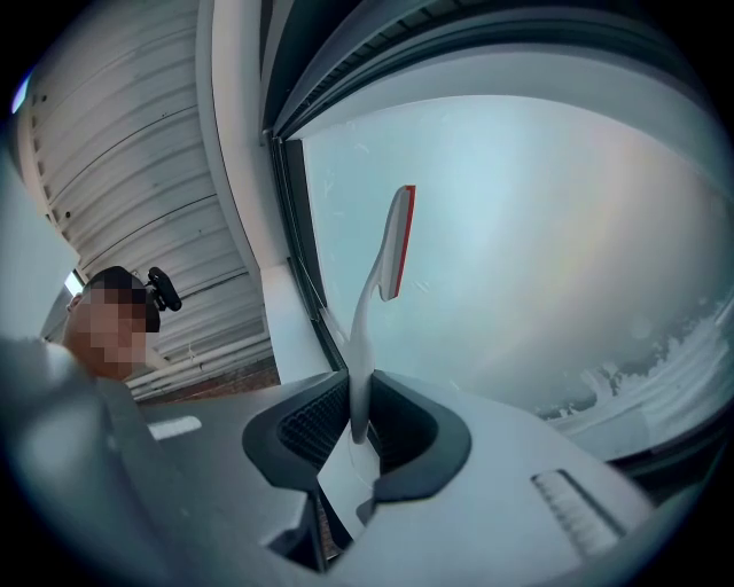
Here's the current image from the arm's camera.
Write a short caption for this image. Gripper holding a squeegee by a window
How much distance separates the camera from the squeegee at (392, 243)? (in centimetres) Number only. 11.8
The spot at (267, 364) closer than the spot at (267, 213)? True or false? False
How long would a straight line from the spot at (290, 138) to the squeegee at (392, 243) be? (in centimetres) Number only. 52.8
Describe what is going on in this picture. A gripper with dark jaws holds a white squeegee with a red edge in front of a large, cloudy pane of glass. White residue that looks like foam or suds is visible on the lower right of the glass. On the left, a person with a blurred face and dark headgear is in front of a corrugated, light-coloured surface.
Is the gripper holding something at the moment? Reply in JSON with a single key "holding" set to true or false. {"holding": true}
